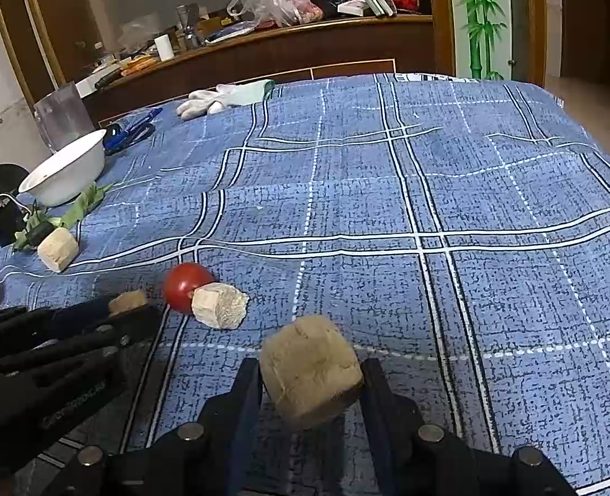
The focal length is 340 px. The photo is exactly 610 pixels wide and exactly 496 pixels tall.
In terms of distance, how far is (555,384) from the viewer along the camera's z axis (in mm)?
105

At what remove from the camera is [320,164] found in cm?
27.2

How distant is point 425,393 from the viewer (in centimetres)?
11.9

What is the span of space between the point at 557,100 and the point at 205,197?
1.506 feet

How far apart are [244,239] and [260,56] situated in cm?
66.3

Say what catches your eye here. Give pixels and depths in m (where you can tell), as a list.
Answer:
- white bowl [63, 168]: 0.314 m
- black clip [3, 226]
- larger tan chunk [310, 378]: 0.095 m
- pale chunk [220, 306]: 0.154 m
- red tomato [186, 287]: 0.165 m

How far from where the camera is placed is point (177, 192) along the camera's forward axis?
28.3 cm

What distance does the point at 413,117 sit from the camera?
311mm

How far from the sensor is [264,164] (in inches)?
11.39

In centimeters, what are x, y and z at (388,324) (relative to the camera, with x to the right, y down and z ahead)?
(3.8, 3.4, 14.9)

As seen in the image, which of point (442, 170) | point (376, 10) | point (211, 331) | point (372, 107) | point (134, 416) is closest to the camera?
point (134, 416)

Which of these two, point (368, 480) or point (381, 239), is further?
point (381, 239)

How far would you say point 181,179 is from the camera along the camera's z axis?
0.301m

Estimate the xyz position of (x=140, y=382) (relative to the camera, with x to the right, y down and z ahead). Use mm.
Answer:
(-84, 66, 149)

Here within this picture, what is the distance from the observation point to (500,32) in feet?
2.169

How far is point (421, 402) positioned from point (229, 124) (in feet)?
1.198

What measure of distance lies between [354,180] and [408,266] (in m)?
0.093

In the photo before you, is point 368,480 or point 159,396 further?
point 159,396
